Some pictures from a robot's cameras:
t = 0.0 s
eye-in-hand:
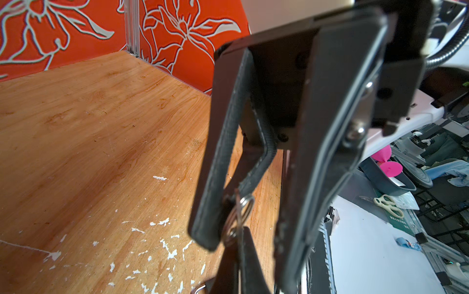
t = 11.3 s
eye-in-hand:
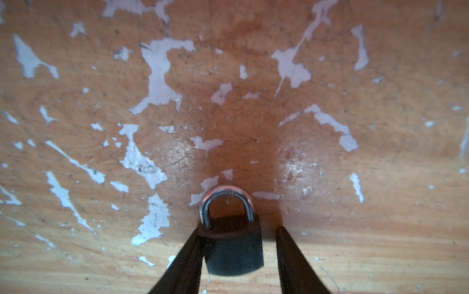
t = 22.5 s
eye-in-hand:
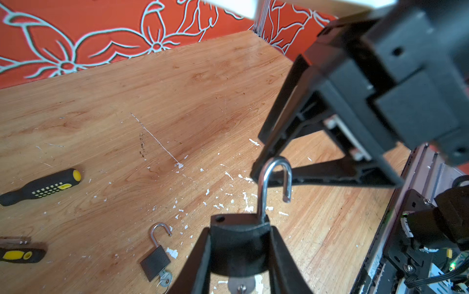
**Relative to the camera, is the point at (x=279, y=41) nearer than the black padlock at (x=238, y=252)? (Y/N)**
N

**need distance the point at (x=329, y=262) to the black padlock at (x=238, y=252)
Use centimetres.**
29.8 centimetres

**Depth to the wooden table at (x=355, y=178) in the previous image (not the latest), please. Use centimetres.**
8.4 centimetres

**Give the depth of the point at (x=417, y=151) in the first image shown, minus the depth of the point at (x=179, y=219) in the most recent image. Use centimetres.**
76.0 centimetres

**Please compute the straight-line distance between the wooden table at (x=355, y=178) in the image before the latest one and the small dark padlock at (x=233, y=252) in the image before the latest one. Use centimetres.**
7.1 centimetres

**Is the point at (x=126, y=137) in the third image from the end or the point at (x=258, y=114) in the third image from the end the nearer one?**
The point at (x=258, y=114) in the third image from the end

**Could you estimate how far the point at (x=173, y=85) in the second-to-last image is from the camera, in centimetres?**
6.8 centimetres

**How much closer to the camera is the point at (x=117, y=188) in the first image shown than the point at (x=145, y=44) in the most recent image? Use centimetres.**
19.1 centimetres

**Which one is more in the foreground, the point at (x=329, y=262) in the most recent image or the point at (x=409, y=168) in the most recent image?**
The point at (x=329, y=262) in the most recent image

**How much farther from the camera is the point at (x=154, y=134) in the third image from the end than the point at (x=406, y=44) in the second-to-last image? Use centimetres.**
37.1 centimetres

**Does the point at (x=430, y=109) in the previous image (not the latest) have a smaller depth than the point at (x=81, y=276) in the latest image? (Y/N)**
Y

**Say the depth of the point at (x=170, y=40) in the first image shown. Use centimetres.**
64.9 centimetres

